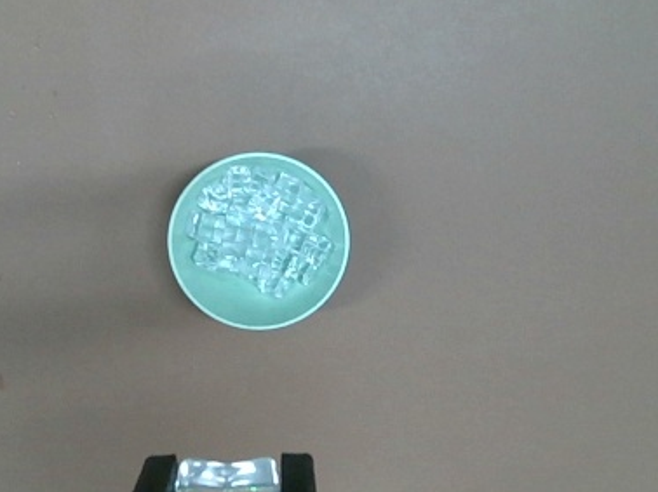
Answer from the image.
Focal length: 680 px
**What's the depth to the spot at pixel column 166, row 61, in m? Roughly is fine. Reply in plain English.**
I'd estimate 0.52 metres.

**From this vantage point, how far off is the spot at pixel column 201, row 324, in m? Roughly is fine. Reply in plain English.**
I'd estimate 0.56 metres.

**What distance is the spot at pixel column 122, row 265 from the camera at, in m? Roughly is fine. Reply in plain English.**
Estimated at 0.55 metres.

**The spot at pixel column 540, row 11 — depth, in m? Roughly is fine. Reply in plain English.**
Roughly 0.53 metres.

**what is distance between the spot at pixel column 570, row 212 and the spot at pixel column 477, row 279
In m, please. Roughly is fine. Reply in plain English.**
About 0.09 metres.

